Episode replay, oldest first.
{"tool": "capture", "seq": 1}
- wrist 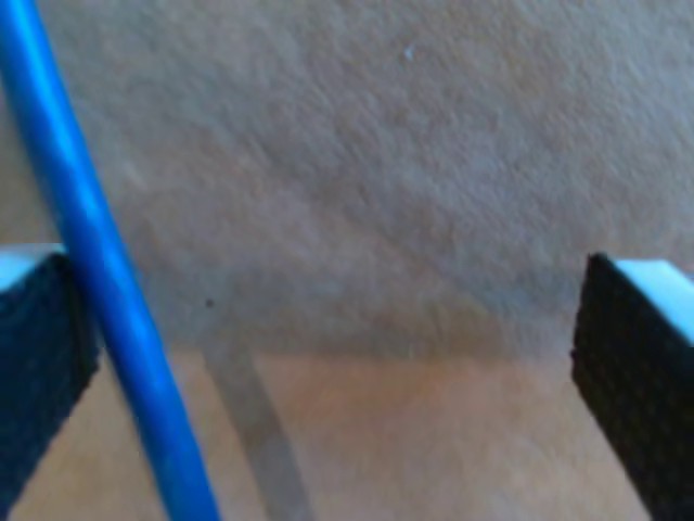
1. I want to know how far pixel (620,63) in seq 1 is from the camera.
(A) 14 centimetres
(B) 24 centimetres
A
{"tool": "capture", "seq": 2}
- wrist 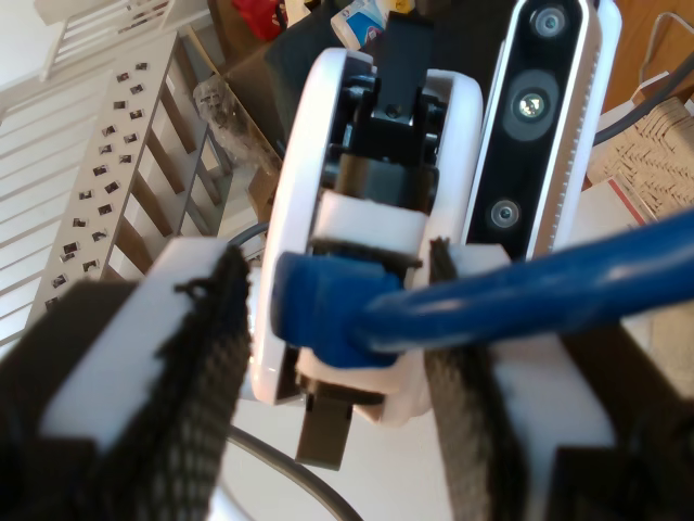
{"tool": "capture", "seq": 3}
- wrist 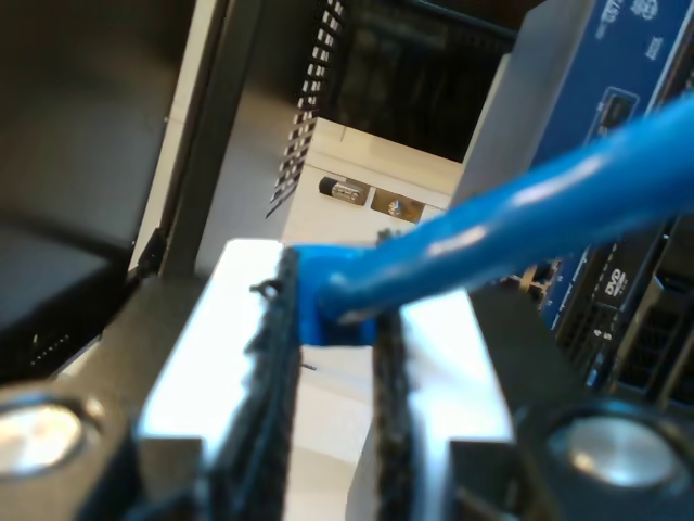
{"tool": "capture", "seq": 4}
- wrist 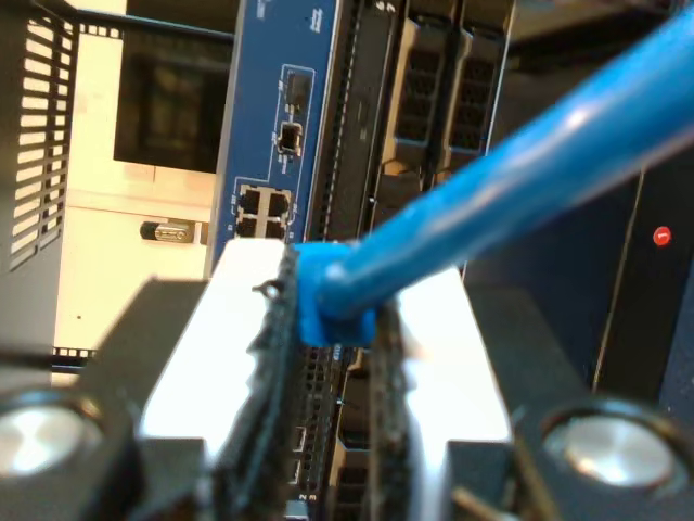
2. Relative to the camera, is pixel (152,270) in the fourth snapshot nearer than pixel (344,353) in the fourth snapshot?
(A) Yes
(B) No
B
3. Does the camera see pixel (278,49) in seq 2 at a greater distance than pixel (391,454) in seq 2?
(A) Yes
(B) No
A
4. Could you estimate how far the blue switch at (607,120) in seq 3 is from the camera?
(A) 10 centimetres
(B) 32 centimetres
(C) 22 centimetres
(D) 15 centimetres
B
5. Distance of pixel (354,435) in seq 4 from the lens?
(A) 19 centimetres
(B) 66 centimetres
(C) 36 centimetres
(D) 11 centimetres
C
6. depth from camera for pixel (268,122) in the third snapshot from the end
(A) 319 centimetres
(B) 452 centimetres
A
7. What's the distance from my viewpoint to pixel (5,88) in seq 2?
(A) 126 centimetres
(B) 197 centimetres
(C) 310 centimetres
C
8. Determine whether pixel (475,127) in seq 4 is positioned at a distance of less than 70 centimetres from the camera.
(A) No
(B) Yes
B
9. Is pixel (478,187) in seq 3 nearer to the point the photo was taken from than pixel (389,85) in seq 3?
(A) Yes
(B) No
A
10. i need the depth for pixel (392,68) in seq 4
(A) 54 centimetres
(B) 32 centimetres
B
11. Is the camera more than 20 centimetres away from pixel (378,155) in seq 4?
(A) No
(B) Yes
B
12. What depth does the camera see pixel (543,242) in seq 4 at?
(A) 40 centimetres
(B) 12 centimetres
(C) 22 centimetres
A
